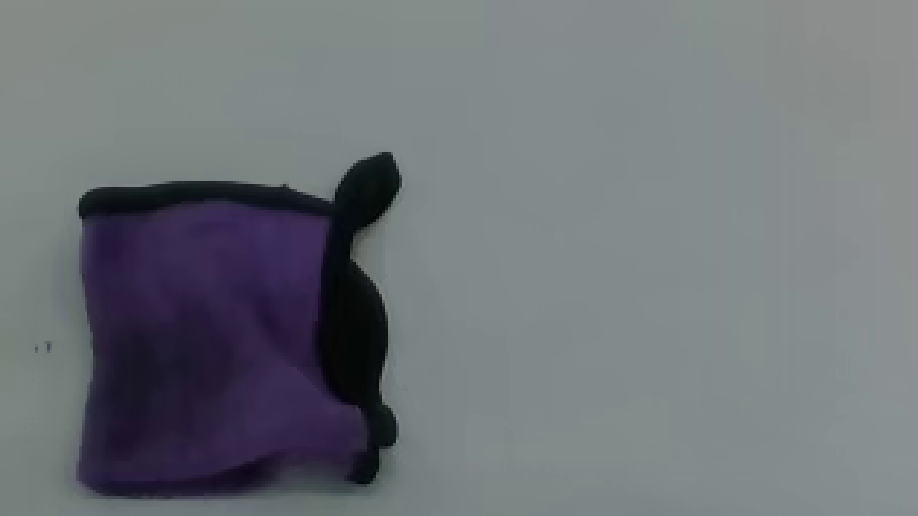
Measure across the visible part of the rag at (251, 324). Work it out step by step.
Real size ≈ 9.9 cm
Opposite edges: (87, 323), (384, 326)
Size in pixels = sqrt((384 - 87)^2 + (326 - 323)^2) = 297 px
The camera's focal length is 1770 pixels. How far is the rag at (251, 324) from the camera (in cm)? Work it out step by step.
Distance from the camera = focal length * real size / size in pixels = 1770 * 9.9 / 297 = 59.0 cm
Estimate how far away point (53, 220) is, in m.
0.625
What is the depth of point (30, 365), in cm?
59.2
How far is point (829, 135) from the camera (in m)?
0.622
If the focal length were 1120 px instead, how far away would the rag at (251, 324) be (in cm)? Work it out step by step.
Distance from the camera = focal length * real size / size in pixels = 1120 * 9.9 / 297 = 37.3 cm
